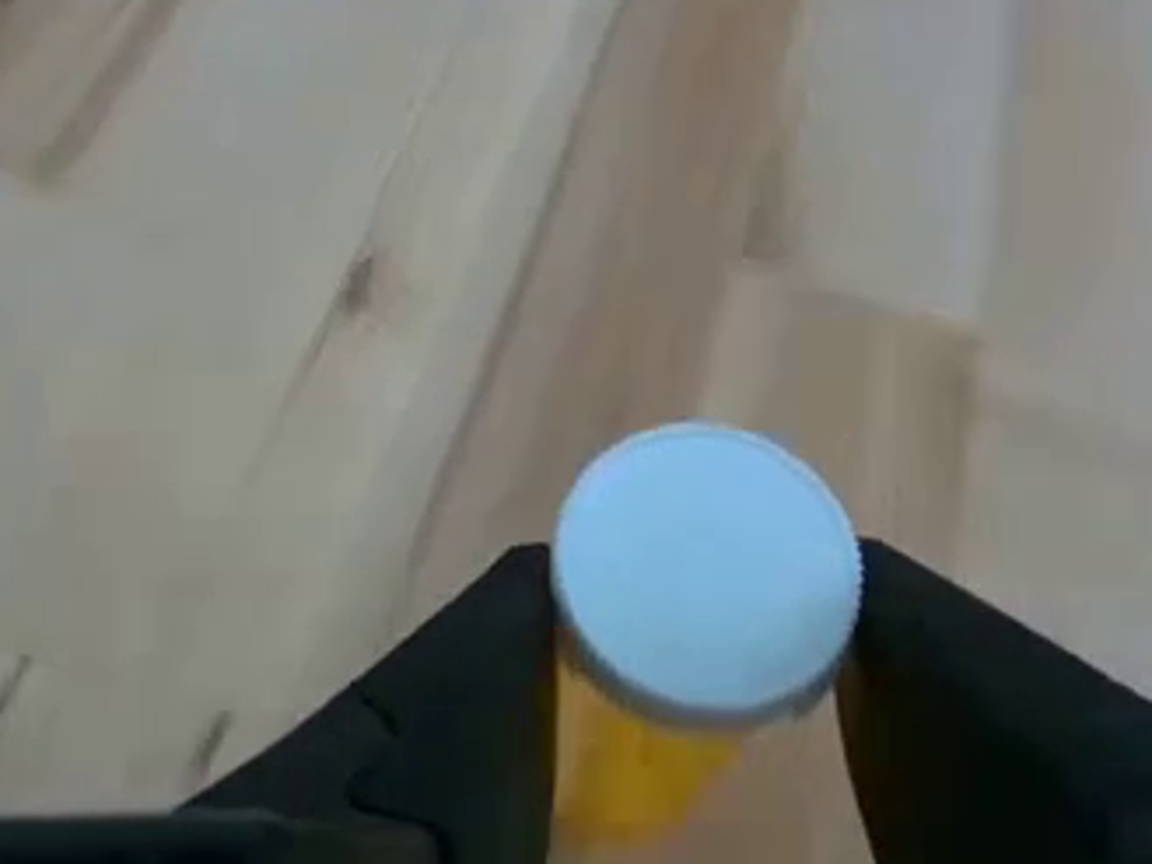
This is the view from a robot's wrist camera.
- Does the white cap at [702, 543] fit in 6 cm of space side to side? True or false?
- true
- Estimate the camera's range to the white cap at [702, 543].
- roughly 10.0 cm
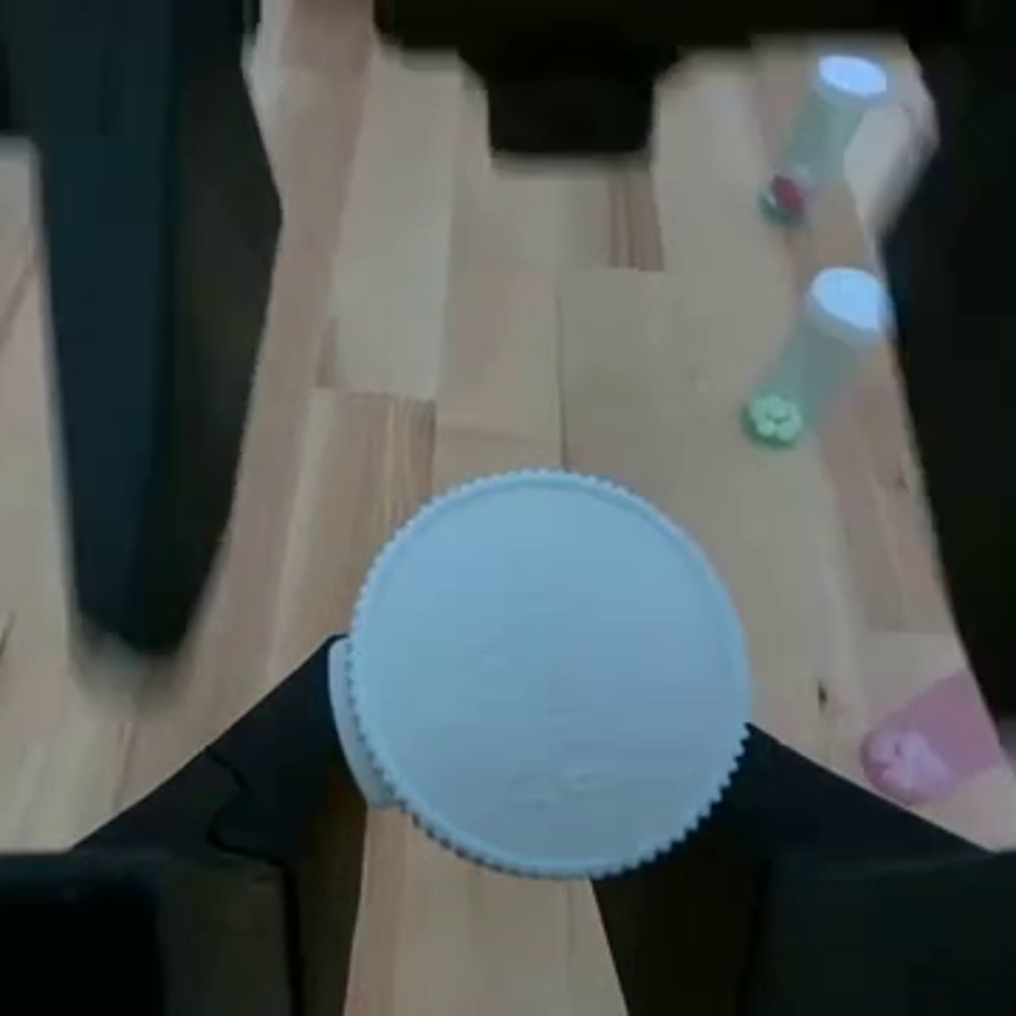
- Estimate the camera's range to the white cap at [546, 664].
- roughly 6.2 cm
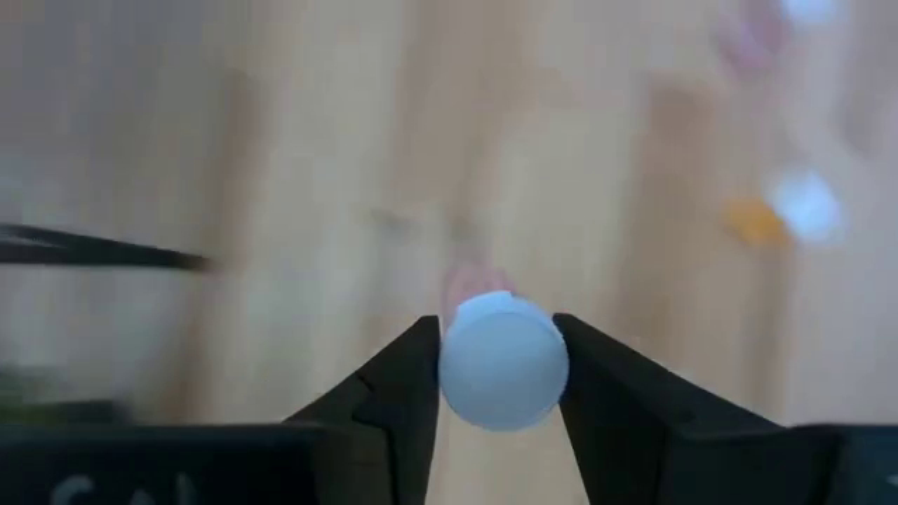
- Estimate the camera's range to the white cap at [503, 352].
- roughly 8.8 cm
